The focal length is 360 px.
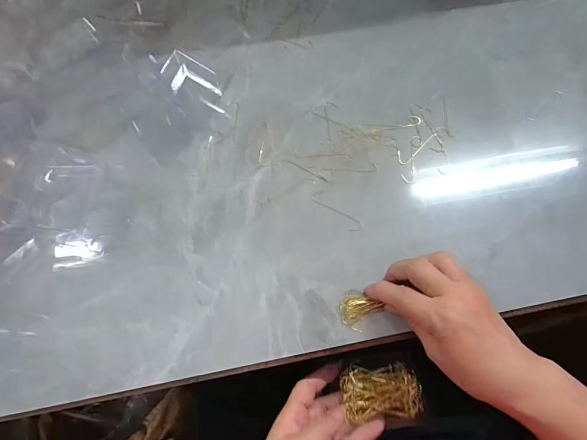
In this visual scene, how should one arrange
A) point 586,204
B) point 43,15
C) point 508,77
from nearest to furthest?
point 586,204 → point 508,77 → point 43,15

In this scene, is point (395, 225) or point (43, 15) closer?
point (395, 225)

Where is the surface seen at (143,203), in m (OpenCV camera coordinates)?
(-0.155, -0.018, 0.401)

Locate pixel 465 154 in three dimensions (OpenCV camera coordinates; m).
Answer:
(0.193, -0.074, 0.381)

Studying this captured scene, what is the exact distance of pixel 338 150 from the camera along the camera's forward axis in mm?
401

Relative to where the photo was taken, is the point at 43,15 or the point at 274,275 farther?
the point at 43,15

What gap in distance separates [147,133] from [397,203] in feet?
0.991

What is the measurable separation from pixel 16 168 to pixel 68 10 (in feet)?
0.834

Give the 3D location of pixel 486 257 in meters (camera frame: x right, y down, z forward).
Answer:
(0.191, 0.037, 0.335)

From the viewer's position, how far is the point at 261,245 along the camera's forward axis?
14.34 inches

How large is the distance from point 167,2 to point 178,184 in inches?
12.33

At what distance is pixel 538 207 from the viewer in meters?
0.345

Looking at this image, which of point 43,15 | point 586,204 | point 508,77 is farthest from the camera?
point 43,15

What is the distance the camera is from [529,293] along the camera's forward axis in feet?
1.038

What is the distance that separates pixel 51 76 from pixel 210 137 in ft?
0.766

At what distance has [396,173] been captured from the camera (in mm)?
380

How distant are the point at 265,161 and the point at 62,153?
0.231m

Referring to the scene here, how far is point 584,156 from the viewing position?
0.350 meters

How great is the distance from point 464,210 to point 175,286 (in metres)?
0.296

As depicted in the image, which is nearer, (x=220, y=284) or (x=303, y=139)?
(x=220, y=284)

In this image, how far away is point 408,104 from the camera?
0.419 m

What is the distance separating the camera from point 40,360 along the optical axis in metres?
0.347

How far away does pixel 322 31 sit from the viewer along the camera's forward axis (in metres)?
0.487
